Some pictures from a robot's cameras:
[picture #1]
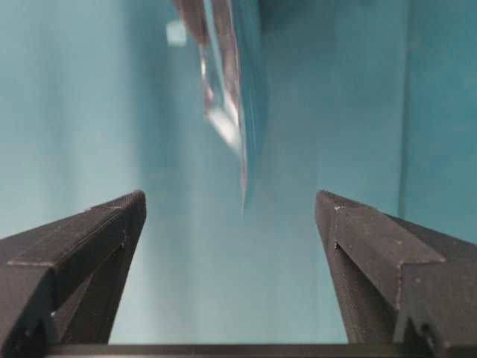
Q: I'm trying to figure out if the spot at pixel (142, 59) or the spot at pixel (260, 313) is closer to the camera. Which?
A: The spot at pixel (142, 59).
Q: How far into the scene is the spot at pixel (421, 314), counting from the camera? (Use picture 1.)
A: ~8.6cm.
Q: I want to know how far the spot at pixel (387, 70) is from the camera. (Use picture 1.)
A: ~32.5cm.
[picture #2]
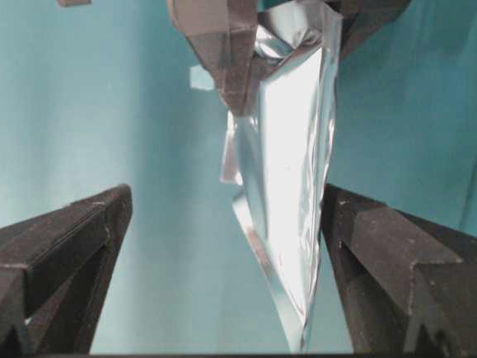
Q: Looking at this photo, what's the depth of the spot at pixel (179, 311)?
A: ~32.9cm.
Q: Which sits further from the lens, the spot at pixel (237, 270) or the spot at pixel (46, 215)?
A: The spot at pixel (237, 270).
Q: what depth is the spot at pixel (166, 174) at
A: ~29.1cm.
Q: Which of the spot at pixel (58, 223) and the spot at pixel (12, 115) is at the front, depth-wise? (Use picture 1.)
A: The spot at pixel (58, 223).
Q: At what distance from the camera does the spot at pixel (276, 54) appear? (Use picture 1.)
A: ~31.7cm.
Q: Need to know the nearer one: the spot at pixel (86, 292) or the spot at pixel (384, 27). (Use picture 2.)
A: The spot at pixel (86, 292).
